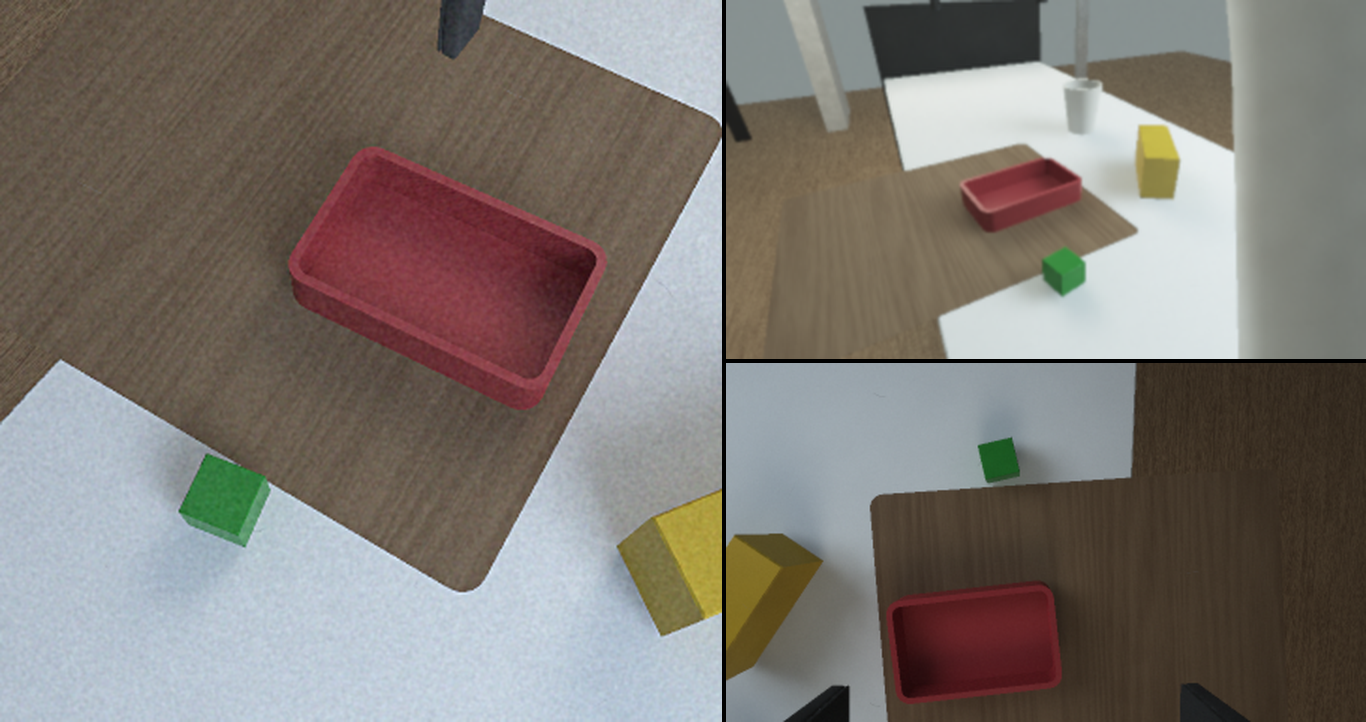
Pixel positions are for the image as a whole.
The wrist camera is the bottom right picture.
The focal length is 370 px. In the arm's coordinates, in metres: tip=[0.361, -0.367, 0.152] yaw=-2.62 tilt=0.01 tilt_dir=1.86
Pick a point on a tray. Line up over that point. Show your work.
Tray: pixel (974, 642)
Spot straight below the gripper: (1015, 589)
Gap right in the image: about -0.046 m
Gap up in the image: about -0.061 m
Image right, in the arm's axes = (cos(yaw), sin(yaw)) = (cos(-2.62), sin(-2.62)) = (-0.867, -0.498)
Image up, in the arm's axes = (-sin(yaw), cos(yaw)) = (0.498, -0.867)
Move = gap right * image right + gap up * image up = -0.046 * (-0.867, -0.498) + (-0.061) * (0.498, -0.867) = (0.010, 0.076) m
New position = tip + move = (0.361, -0.367) + (0.010, 0.076) = (0.371, -0.291) m
Length of the move = sqrt(0.010^2 + 0.076^2) = 0.077 m
Lined up before moving (within 0.02 m)? 0.077 >= 0.02, so no
